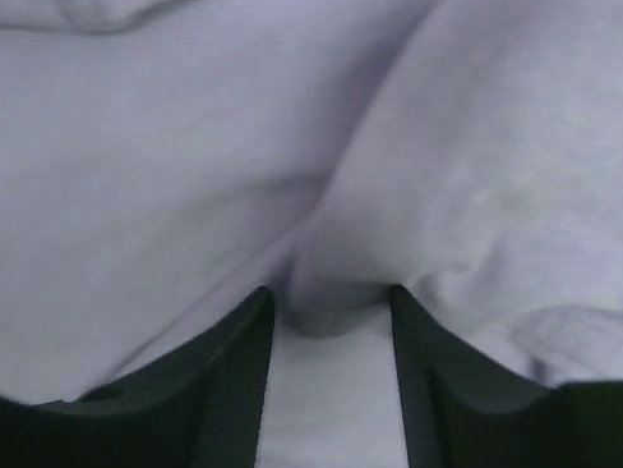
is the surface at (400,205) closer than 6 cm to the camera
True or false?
False
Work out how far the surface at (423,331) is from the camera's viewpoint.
10.7 cm
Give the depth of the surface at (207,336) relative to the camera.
10.8 cm
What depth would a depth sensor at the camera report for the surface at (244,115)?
15.3 cm
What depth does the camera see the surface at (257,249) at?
16.4 cm
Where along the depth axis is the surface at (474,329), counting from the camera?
15.5 cm
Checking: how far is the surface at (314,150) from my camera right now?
15.8 cm
